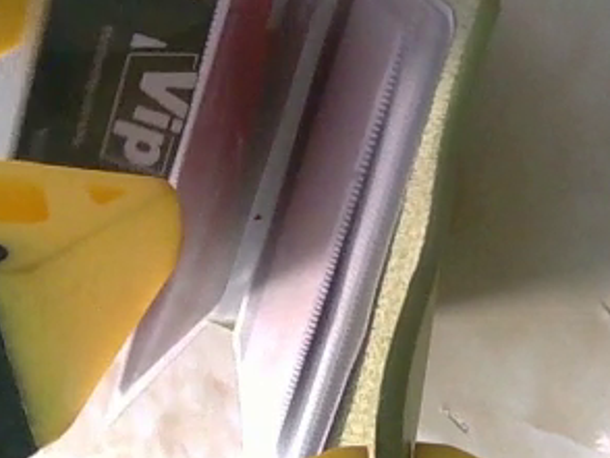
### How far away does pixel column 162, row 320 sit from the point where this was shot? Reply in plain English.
Its depth is about 15.6 centimeters.

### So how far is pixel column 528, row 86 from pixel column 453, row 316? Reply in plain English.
My estimate is 4.9 centimeters.

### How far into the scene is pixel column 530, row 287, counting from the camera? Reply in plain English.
15.2 centimeters.

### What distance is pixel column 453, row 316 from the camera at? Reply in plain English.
I'd say 16.6 centimeters.

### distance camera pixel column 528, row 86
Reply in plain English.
I'd estimate 15.1 centimeters.

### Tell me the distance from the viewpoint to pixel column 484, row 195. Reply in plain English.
Close to 15.9 centimeters.

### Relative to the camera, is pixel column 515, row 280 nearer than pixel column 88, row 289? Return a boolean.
False

